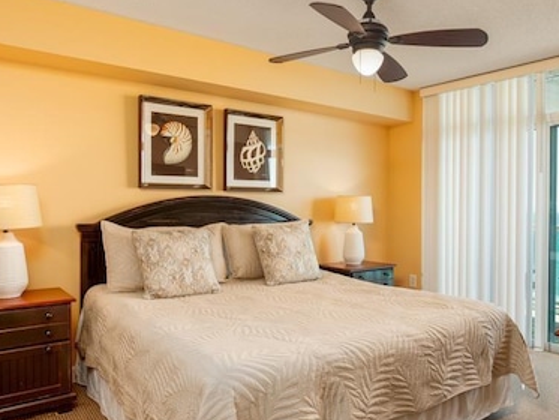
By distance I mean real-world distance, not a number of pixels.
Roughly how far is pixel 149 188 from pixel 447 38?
2.46 meters

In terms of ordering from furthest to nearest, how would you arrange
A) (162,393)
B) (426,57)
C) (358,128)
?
(358,128)
(426,57)
(162,393)

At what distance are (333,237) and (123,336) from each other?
281 cm

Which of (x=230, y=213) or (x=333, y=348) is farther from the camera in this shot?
(x=230, y=213)

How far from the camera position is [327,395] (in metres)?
1.91

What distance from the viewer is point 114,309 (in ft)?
9.03

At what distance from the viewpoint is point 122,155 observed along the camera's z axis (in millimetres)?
3587

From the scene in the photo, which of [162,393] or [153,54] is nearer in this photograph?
[162,393]

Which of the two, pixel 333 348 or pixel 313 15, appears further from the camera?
pixel 313 15

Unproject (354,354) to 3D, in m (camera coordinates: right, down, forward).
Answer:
(0.34, 0.64, 2.04)

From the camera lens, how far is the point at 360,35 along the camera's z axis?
2.40 metres

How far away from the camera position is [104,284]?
134 inches

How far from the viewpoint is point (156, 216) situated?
11.8 ft

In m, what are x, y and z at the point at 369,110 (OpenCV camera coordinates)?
(0.94, -1.04, 4.66)

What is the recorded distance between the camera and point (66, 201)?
11.0 feet

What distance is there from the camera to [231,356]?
1.83 meters

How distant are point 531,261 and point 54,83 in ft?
13.8

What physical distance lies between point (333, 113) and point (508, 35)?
1785 millimetres

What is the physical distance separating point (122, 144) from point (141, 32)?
0.86 m

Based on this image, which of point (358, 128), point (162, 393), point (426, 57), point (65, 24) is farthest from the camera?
point (358, 128)

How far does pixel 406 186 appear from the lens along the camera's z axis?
5143mm

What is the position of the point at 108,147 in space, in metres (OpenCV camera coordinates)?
(-1.30, -0.48, 3.53)

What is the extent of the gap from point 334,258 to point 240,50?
7.69 feet
